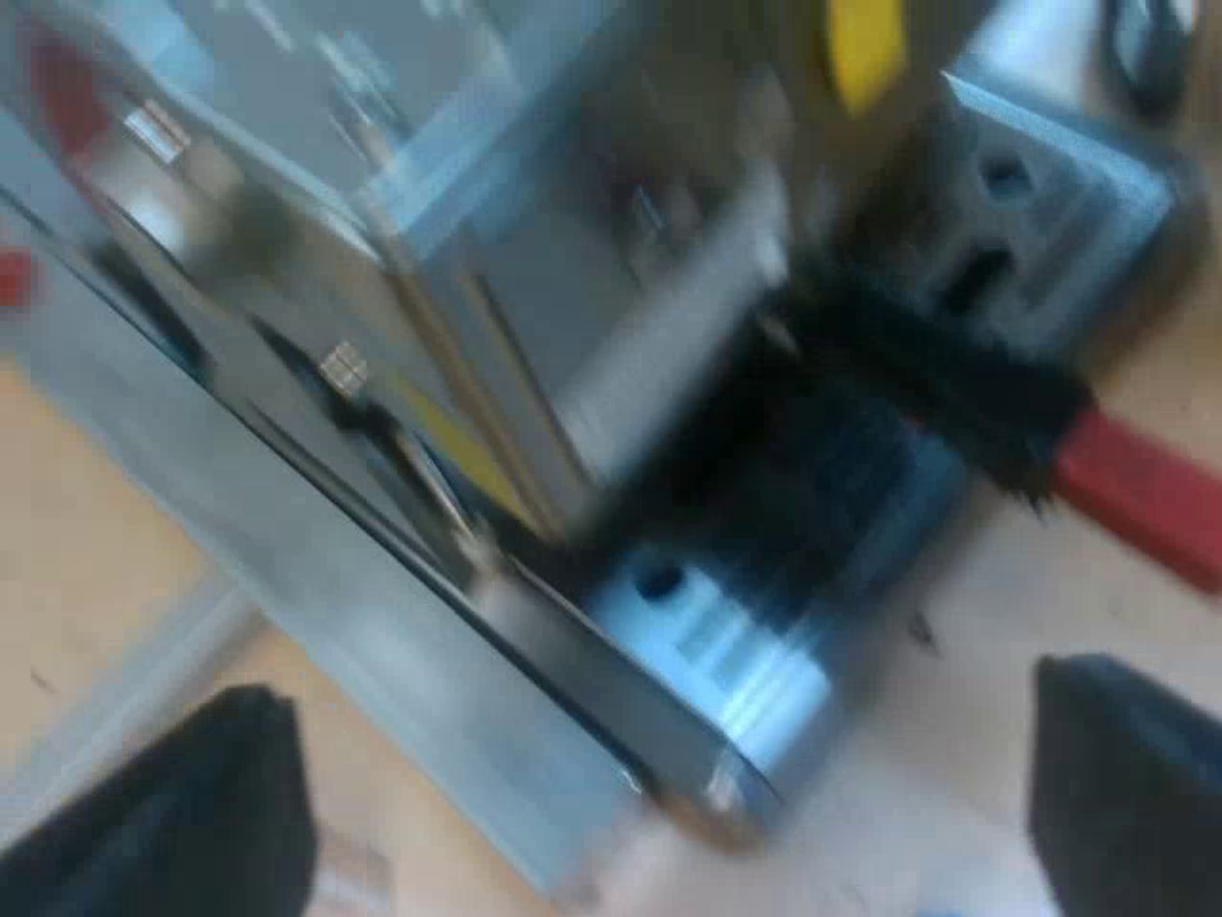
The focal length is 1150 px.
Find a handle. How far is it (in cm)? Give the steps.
Position in the image: (1142, 491)
Opposite edges: (1125, 541), (1179, 458)
Size in pixels = √((1179 − 1125)² + (541 − 458)²) = 99 px
True size ≈ 2.2 cm
Distance = focal length × true size / size in pixels = 1150 × 2.2 / 99 = 25.6 cm
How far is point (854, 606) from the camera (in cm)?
41.1
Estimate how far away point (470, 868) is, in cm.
45.5
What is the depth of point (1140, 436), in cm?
26.7
